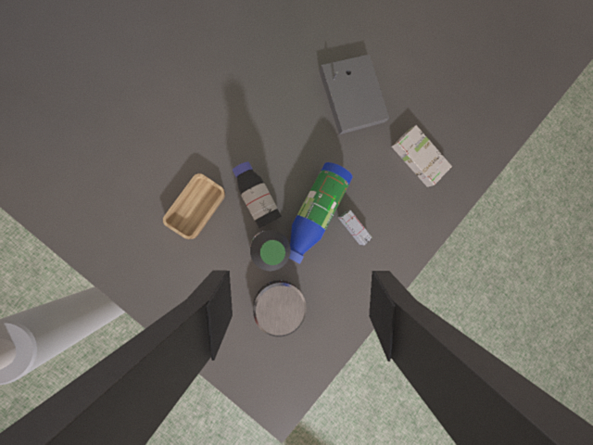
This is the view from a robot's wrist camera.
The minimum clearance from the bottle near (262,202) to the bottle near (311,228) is 2.1 cm.
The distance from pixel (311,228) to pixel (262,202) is 8.6 cm.
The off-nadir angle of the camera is 9°.
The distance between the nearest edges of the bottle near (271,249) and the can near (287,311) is 3.0 cm.
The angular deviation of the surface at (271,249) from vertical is 90°.
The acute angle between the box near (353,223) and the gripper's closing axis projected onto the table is 50°.
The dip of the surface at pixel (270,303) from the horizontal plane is 0°.
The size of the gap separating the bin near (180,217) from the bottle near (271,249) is 7.7 cm.
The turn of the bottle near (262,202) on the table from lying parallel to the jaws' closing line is 62°.
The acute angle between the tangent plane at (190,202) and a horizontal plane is 0°.
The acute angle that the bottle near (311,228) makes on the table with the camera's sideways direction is 62°.
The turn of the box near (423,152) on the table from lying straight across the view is 46°.
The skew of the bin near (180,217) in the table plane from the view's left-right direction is 56°.
